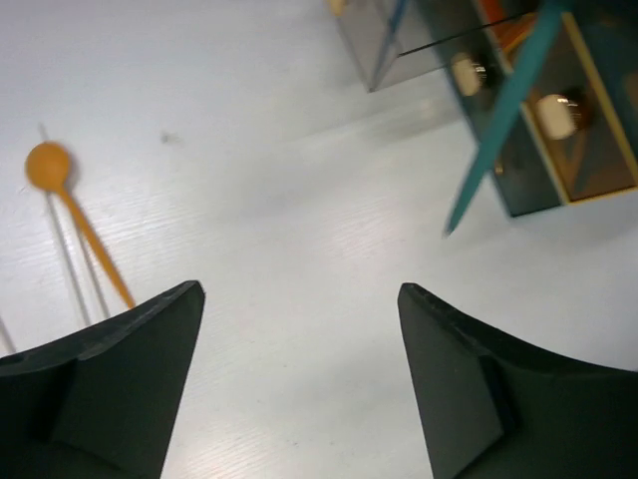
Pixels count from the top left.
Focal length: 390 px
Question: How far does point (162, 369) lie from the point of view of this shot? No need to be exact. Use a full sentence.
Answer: The depth at point (162, 369) is 11 centimetres.

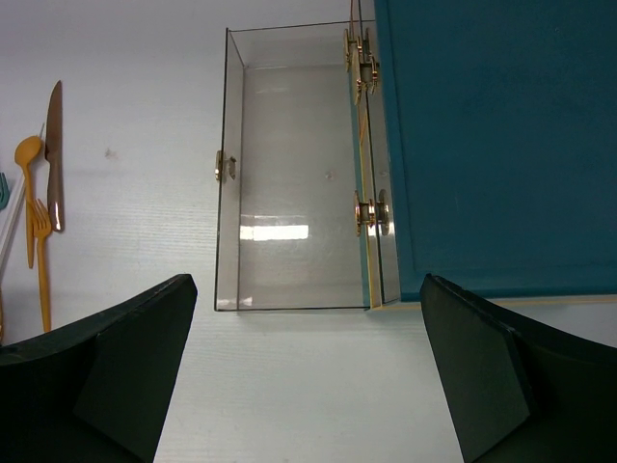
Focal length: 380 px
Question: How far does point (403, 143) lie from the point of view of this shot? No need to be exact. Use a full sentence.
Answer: The depth at point (403, 143) is 22 centimetres.

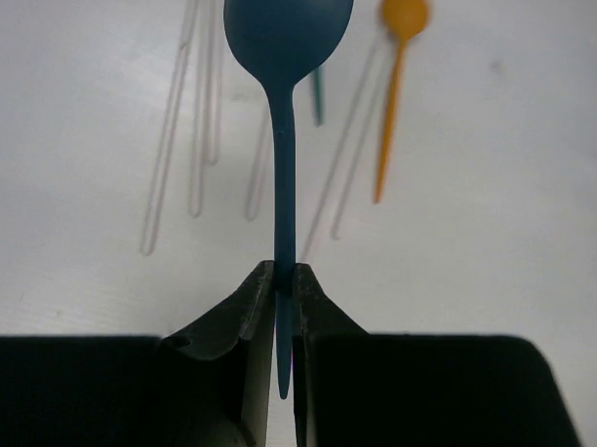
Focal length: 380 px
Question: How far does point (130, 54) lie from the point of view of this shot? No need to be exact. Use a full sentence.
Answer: The depth at point (130, 54) is 25 centimetres.

